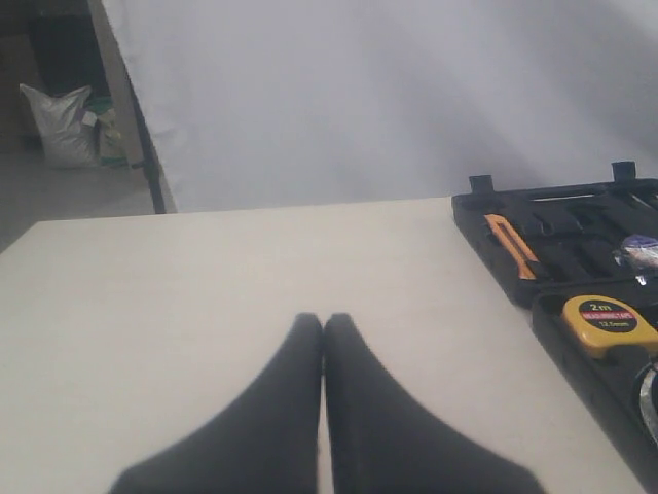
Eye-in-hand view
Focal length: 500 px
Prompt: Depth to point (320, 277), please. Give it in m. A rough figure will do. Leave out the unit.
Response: 0.49

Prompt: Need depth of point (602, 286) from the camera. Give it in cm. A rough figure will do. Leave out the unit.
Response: 38

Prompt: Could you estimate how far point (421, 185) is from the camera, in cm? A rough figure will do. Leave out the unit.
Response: 75

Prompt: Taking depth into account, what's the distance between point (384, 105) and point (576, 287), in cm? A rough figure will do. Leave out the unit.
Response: 37

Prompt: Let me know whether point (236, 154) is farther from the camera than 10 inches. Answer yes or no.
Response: Yes

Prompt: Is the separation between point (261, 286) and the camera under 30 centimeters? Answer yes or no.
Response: No

